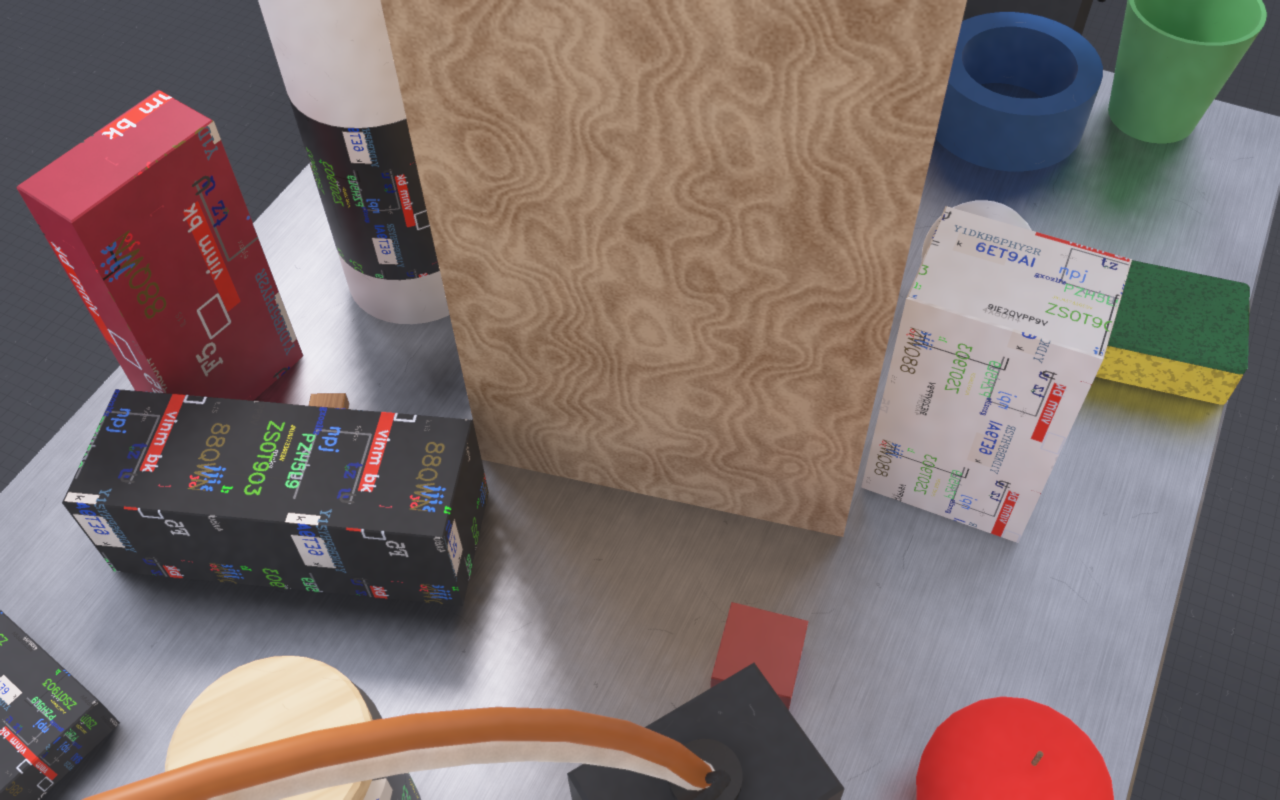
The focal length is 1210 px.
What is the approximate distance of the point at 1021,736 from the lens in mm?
504

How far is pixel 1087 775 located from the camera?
1.633ft

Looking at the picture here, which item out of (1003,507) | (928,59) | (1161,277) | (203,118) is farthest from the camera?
(1161,277)

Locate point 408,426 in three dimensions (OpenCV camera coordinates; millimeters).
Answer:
(-117, 13, 610)

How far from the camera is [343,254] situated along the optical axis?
2.342 ft

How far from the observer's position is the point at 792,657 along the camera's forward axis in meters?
0.580

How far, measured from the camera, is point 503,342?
0.588 metres

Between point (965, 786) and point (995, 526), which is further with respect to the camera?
point (995, 526)

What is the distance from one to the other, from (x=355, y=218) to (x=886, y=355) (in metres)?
0.318

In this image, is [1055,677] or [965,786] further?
[1055,677]

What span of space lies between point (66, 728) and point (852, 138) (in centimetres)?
44.1

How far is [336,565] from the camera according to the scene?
60.6 cm

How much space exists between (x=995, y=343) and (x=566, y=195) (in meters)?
0.201

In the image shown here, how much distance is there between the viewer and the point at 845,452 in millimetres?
587

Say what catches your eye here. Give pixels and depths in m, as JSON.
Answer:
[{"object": "box", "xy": [283, 495], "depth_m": 0.587}]

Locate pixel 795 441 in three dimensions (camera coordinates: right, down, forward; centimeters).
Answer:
(7.6, 2.0, 59.0)

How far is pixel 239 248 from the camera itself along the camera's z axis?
639 mm

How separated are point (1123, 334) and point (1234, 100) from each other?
1314 millimetres
